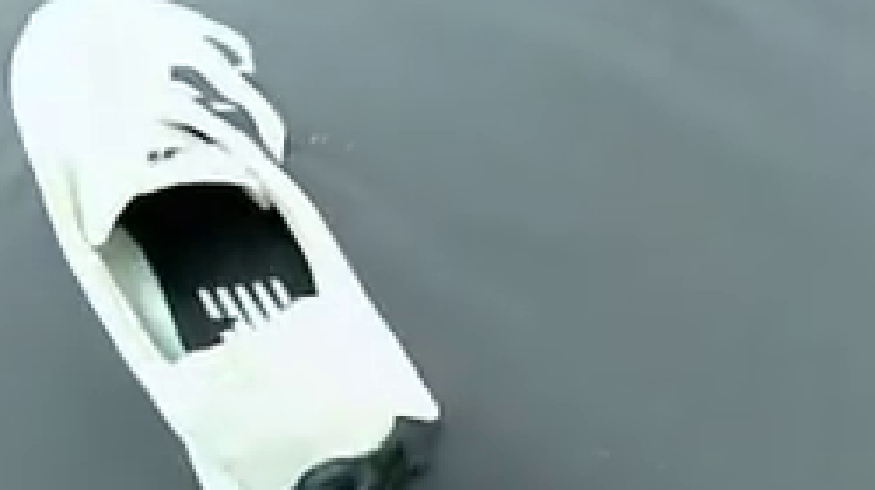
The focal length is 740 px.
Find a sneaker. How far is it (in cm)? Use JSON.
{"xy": [327, 400], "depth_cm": 19.0}
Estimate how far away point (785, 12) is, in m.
0.366
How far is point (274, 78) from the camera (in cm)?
35.5
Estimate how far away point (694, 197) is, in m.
0.317
